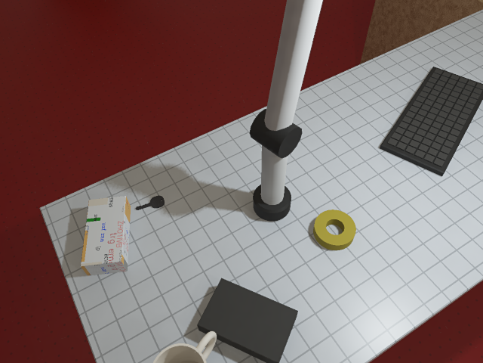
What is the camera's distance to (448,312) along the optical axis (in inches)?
55.52

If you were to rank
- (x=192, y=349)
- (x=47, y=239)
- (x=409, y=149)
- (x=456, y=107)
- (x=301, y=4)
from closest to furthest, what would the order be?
(x=301, y=4) < (x=192, y=349) < (x=409, y=149) < (x=456, y=107) < (x=47, y=239)

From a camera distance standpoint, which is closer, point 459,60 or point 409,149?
point 409,149

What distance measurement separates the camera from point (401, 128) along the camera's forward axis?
2.821 ft

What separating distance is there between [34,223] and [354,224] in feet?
4.62

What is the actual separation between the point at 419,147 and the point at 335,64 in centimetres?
150.4

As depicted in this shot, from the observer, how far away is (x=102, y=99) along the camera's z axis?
210.5 cm

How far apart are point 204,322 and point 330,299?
0.20m

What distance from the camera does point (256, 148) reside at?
33.84 inches

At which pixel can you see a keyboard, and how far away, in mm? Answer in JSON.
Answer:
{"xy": [435, 120], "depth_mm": 871}

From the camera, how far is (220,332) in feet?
2.00

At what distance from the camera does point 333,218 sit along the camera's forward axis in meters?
0.73

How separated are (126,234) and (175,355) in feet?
0.78

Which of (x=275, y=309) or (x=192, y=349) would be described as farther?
(x=275, y=309)

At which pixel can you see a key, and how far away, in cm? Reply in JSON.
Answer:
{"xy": [153, 203], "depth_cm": 78.1}

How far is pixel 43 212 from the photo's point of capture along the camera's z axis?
0.78 m

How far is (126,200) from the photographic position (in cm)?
75.1

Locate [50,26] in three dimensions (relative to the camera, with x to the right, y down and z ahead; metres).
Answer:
(-1.161, -0.945, 2.515)

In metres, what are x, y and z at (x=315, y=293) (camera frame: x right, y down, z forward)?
(0.121, 0.182, 0.669)
